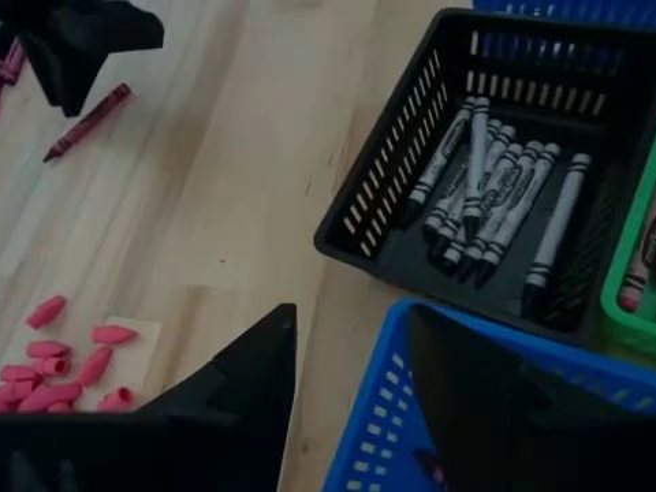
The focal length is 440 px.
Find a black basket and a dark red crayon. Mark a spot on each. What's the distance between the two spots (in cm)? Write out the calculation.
Black basket: at (576, 79), depth ≈ 22.8 cm
Dark red crayon: at (94, 116), depth ≈ 36.4 cm
Gap across the image ≈ 32.0 cm
Depth gap = 36.4 − 22.8 = 13.6 cm
Total distance = √(gap across the image² + depth gap²) = √(32.0² + 13.6²) = 34.8 cm
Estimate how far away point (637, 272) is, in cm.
19.7
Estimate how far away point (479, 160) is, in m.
0.232
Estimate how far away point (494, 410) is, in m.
0.066
